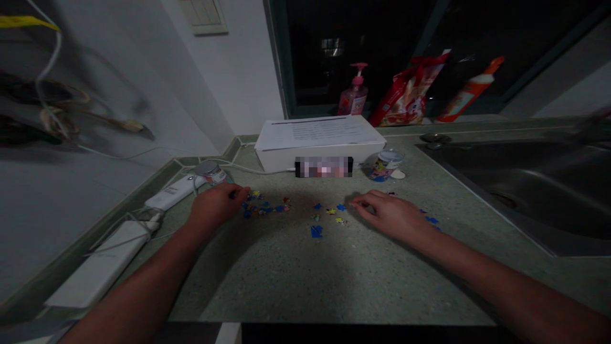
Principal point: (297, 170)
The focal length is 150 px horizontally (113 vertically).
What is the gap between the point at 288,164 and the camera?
0.440 meters

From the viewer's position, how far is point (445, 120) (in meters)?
0.573

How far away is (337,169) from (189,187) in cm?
43.3

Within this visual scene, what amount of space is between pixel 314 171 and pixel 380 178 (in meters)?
0.181

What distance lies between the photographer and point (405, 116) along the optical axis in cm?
51.7

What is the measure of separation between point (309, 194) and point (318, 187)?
40mm

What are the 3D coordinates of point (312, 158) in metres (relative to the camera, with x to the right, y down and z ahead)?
(0.043, -0.048, 0.431)

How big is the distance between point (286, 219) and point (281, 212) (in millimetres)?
27

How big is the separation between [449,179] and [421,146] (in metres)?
0.204

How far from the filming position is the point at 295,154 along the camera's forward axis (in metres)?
0.431

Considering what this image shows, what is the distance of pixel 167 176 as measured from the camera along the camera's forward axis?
48.9 centimetres

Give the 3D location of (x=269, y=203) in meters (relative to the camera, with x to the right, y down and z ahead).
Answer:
(-0.074, 0.113, 0.386)

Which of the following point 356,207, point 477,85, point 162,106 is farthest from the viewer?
point 477,85

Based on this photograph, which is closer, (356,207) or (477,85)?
(356,207)

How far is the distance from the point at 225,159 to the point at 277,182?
225 millimetres

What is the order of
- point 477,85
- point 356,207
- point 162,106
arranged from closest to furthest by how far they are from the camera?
point 356,207 < point 162,106 < point 477,85

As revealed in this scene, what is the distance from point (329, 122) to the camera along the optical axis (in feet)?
1.593

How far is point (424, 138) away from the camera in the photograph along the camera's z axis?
577mm

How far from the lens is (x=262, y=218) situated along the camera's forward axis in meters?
0.354

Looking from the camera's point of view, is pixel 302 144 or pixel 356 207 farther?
pixel 302 144

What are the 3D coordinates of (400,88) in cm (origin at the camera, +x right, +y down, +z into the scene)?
(34.2, -36.2, 49.1)

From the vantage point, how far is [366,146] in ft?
1.403

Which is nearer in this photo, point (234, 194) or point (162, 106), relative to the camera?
point (234, 194)
